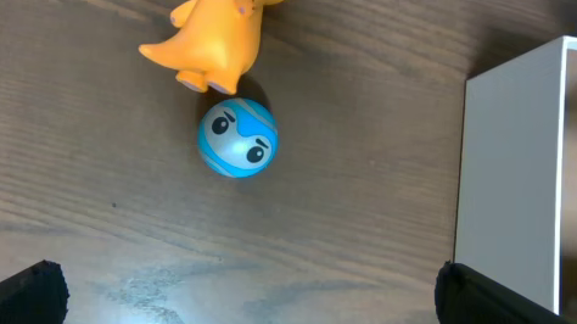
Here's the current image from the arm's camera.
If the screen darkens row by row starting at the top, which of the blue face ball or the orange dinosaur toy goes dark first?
the orange dinosaur toy

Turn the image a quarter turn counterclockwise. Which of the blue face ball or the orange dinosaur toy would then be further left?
the orange dinosaur toy

